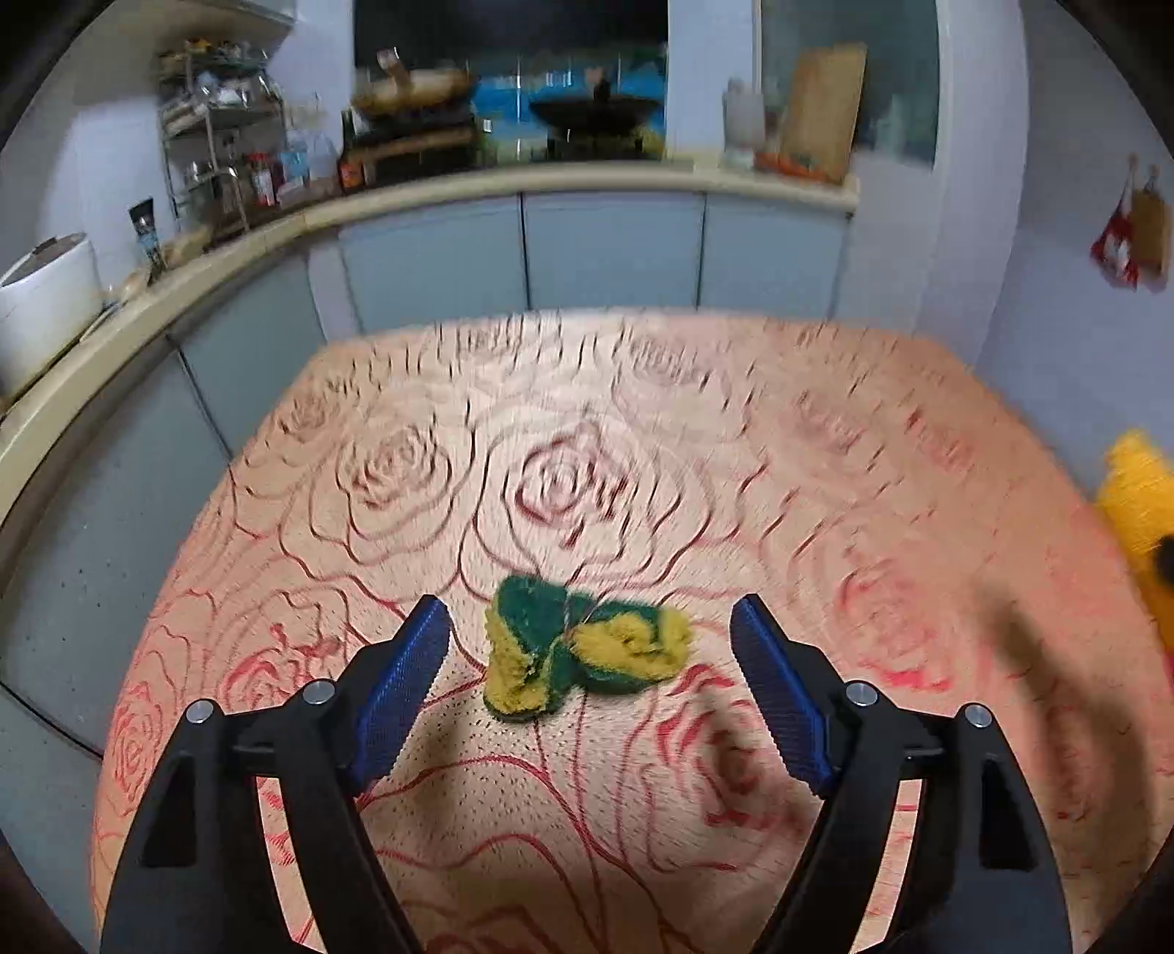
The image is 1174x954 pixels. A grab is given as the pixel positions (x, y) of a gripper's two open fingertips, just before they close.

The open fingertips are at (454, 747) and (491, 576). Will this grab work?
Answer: No

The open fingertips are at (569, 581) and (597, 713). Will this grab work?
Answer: Yes

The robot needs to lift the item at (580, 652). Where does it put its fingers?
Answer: [[561, 761], [600, 581]]

